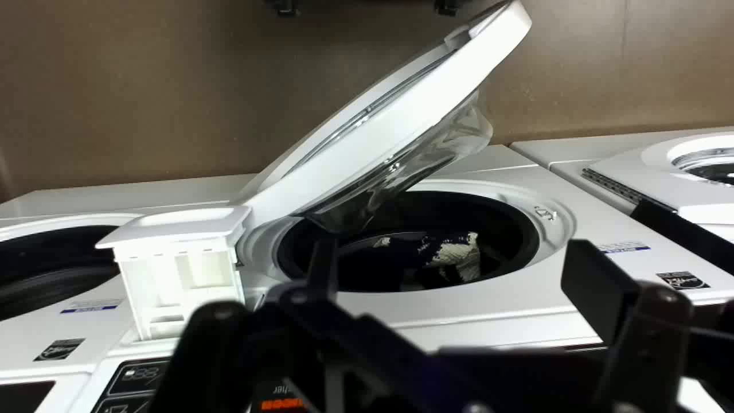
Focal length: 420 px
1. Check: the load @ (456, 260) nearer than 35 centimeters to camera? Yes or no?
no
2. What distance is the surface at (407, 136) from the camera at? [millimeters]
452 millimeters
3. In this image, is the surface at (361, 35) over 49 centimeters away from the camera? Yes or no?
yes
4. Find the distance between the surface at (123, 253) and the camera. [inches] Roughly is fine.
17 inches
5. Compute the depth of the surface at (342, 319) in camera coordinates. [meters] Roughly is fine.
0.10 meters
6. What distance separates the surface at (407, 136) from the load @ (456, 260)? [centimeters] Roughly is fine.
44 centimeters
